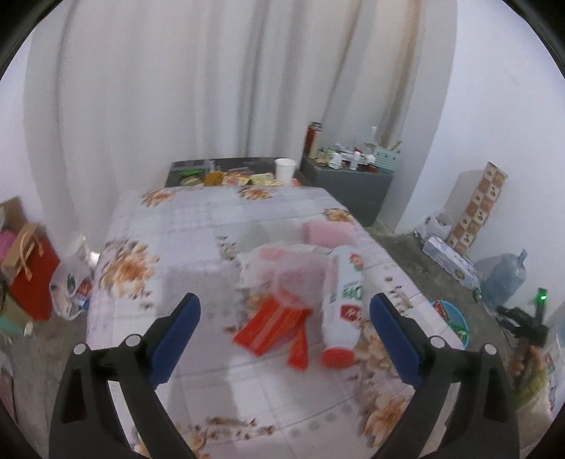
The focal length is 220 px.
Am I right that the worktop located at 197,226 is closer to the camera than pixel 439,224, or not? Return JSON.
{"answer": true}
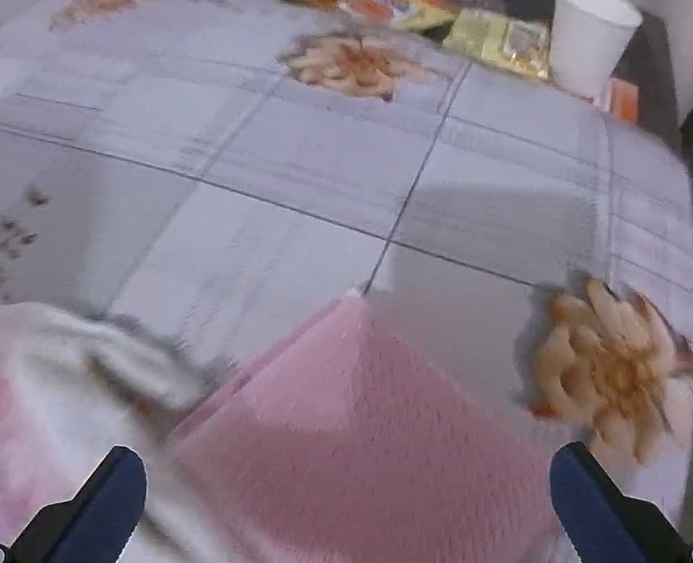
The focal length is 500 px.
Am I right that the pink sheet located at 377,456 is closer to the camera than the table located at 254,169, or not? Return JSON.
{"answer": true}
